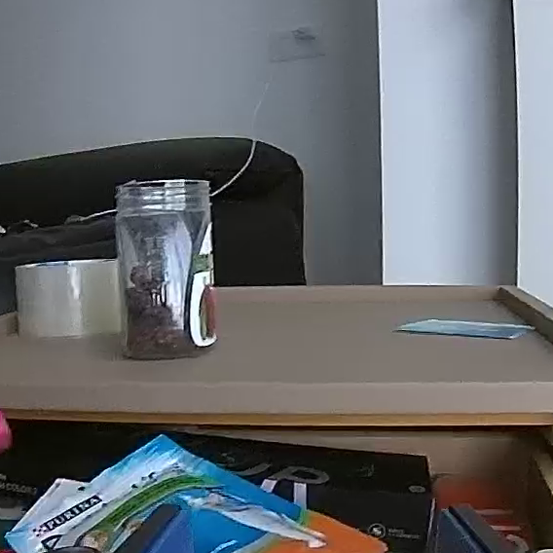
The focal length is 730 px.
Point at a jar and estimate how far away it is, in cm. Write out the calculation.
Location: (164, 219)
Edges: (118, 271), (213, 267)
Size in the image = sqrt((213 - 118)^2 + (271 - 267)^2) = 95 px
Physical size ≈ 5.7 cm
Depth = focal length * physical size / size in the image = 730 * 5.7 / 95 = 43.8 cm
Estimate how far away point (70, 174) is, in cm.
191.9
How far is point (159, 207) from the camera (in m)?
0.420
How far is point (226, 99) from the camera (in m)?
1.988
